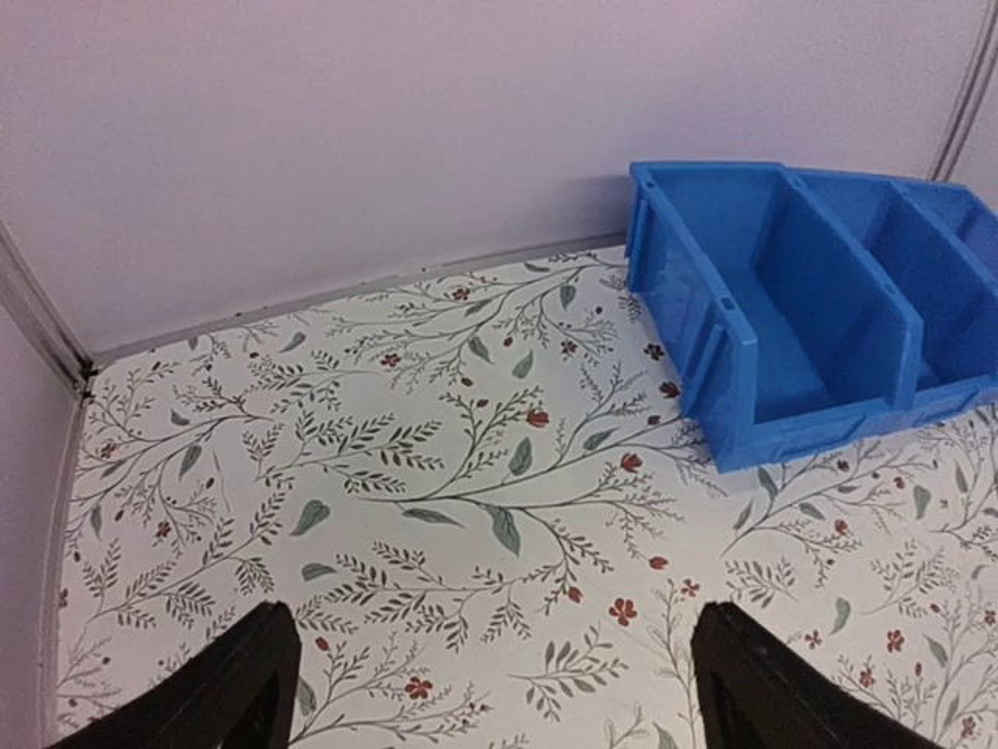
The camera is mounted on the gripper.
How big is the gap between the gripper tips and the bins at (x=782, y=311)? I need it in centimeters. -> I estimate 44.3 centimeters.
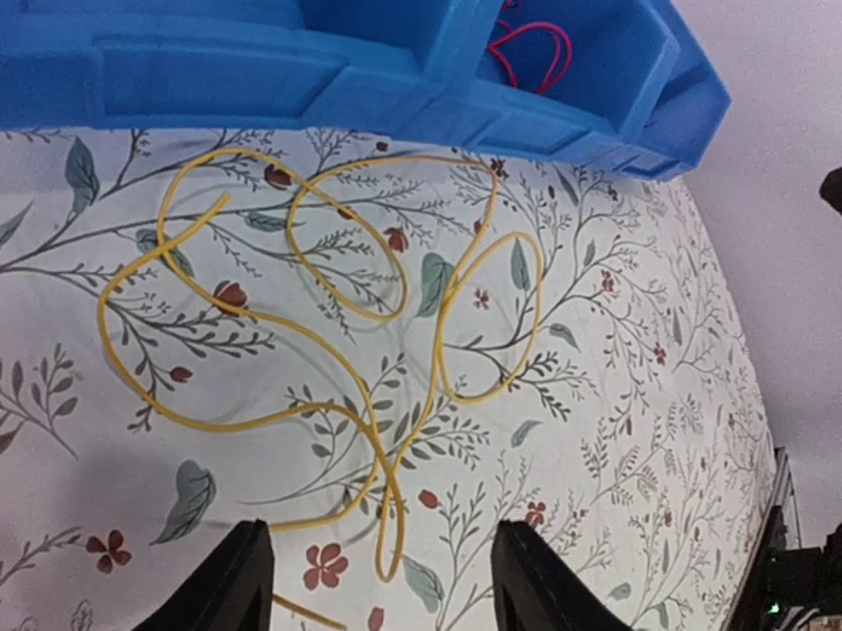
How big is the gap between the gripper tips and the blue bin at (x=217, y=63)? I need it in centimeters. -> I estimate 12.6 centimeters.
